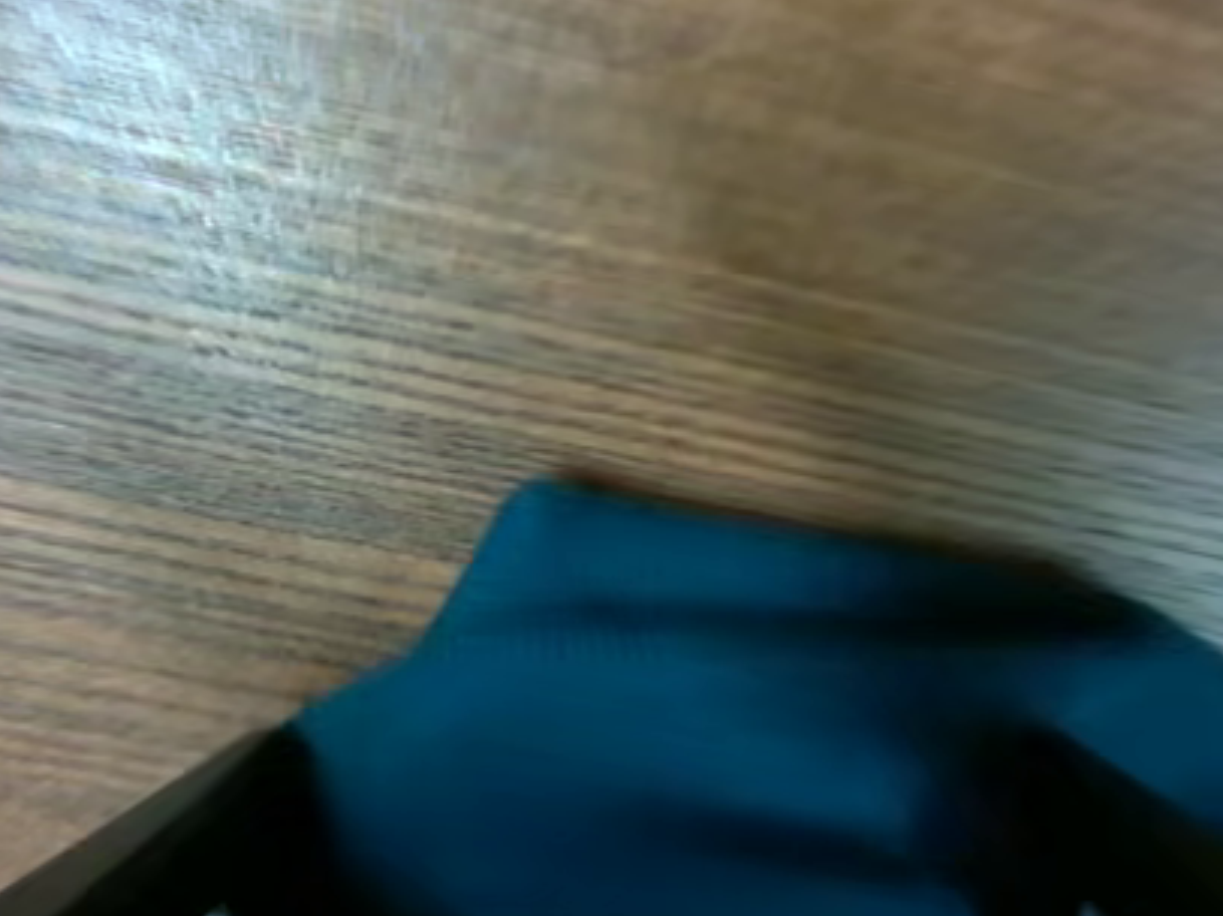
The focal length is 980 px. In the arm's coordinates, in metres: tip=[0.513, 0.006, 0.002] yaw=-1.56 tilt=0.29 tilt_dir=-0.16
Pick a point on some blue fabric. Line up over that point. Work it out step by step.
Blue fabric: pixel (649, 778)
Going straight down, the gripper lands at: (656, 760)
Error right in the picture ≈ 0.000 m
Error up in the picture ≈ -0.002 m
Picture right, in the arm's axes = (cos(yaw), sin(yaw)) = (cos(-1.56), sin(-1.56)) = (0.011, -1.000)
Picture up, in the arm's axes = (-sin(yaw), cos(yaw)) = (1.000, 0.011)
Move = error right · picture right + error up · picture up = 0.000 · (0.011, -1.000) + (-0.002) · (1.000, 0.011) = (-0.002, 0.000) m
Target = tip + move = (0.513, 0.006) + (-0.002, 0.000) = (0.511, 0.006) m
Distance to move = √((-0.002)² + 0.000²) = 0.002 m
Lined up to begin with (within 0.02 m)? 0.002 < 0.02, so yes
